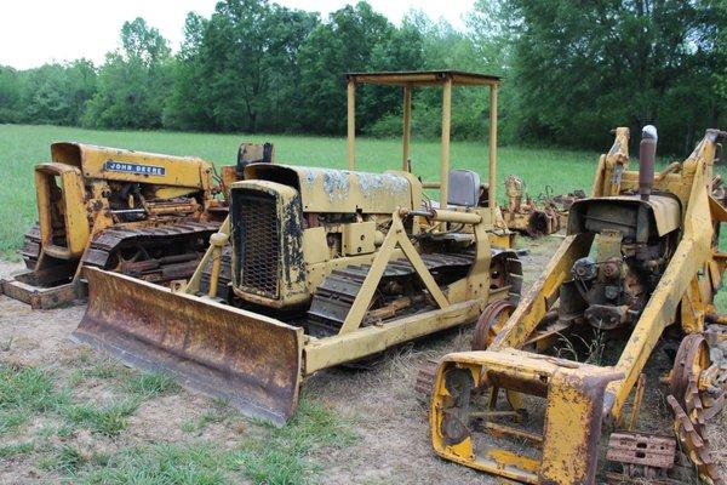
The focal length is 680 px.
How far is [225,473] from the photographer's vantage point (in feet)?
12.6

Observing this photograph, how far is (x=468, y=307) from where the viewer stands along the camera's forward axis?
6.05 m

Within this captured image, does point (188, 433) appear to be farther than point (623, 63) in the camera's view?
No

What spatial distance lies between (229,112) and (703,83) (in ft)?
136

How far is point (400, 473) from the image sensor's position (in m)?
3.90

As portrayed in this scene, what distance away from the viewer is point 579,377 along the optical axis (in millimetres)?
3520

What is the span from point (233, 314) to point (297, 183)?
1.14m

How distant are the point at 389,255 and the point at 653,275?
1.91 metres

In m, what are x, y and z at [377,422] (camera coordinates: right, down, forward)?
(0.09, 1.20, 4.55)

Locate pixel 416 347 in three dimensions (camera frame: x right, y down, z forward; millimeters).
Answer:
(463, 921, 6008)

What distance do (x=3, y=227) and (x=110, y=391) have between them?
7323 mm

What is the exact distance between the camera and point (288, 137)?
163ft

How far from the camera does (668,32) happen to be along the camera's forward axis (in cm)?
2928

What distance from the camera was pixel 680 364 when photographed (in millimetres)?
3969

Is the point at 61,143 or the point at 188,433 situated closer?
the point at 188,433

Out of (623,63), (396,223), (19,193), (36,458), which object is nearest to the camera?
(36,458)

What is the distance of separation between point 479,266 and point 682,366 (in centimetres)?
253

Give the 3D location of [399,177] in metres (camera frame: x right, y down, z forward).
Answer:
(0.33, -0.60, 6.28)

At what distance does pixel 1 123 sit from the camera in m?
76.0

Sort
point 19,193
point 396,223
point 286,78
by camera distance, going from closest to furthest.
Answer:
point 396,223, point 19,193, point 286,78

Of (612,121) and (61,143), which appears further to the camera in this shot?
(612,121)

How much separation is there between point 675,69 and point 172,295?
30.0 m

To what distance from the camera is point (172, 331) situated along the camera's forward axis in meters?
5.38
